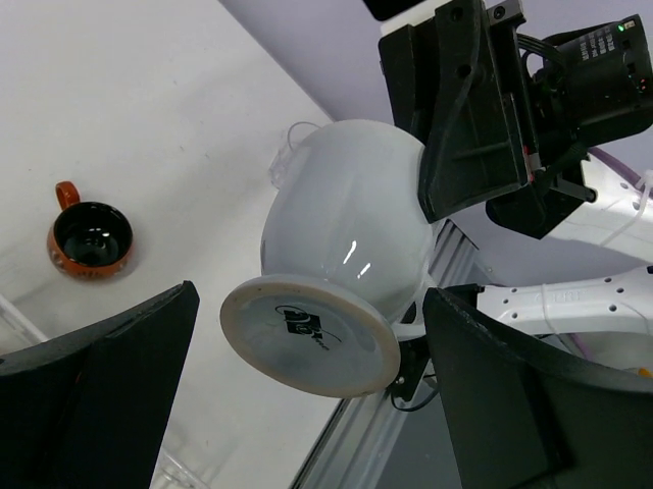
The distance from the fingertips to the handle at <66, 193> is 14.8 inches.
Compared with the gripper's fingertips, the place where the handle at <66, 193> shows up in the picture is higher.
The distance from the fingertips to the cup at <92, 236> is 15.2 inches.
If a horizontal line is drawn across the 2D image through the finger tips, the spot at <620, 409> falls below it.
